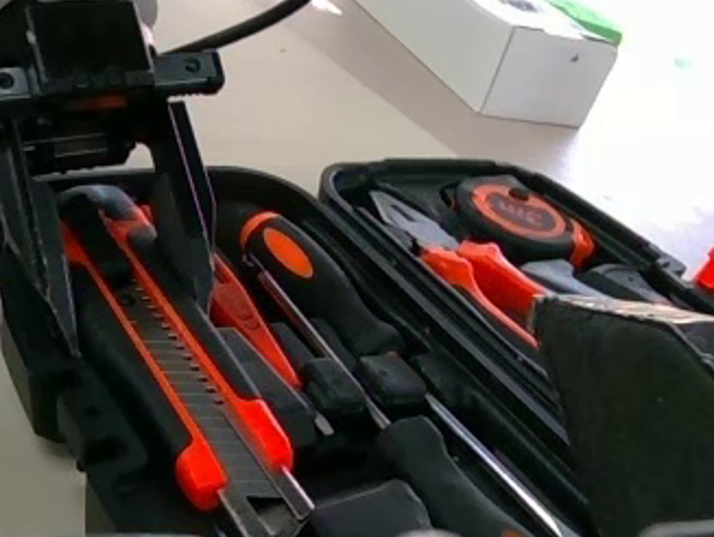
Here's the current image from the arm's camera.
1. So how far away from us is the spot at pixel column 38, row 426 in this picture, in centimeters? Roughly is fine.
23 cm.
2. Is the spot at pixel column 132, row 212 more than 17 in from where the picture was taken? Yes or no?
No.
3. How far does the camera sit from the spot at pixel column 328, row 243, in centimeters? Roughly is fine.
33 cm.
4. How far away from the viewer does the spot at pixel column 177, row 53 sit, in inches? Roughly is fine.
10 in.
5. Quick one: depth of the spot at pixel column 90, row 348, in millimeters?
231 mm.
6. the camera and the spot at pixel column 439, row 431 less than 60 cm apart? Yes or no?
Yes.
